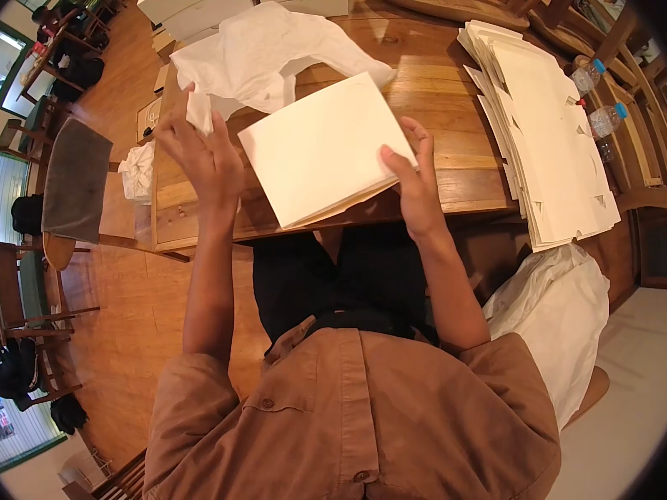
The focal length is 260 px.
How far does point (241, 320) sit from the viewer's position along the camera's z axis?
1.113 m

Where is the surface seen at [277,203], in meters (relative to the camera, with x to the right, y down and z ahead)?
(-0.058, -0.049, 0.264)

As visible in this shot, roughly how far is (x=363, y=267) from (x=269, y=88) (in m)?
0.434

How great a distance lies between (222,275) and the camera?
0.303 m

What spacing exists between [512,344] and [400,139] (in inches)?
12.62

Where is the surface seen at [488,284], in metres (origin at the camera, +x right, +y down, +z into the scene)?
(0.416, 0.092, 0.594)

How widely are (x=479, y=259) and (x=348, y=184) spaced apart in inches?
20.88

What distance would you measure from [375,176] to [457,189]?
166 millimetres

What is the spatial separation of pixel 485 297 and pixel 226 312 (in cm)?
61.0

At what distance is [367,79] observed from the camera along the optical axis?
23.0 centimetres

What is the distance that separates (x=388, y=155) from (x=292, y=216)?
117mm

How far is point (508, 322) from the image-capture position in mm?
419

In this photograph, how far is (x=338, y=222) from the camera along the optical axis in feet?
1.137

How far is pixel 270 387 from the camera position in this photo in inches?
10.25

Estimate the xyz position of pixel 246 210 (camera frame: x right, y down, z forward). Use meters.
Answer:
(-0.124, -0.058, 0.354)

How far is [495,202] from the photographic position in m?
0.339

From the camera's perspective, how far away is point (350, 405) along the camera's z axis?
9.05 inches

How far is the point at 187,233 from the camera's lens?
353 millimetres
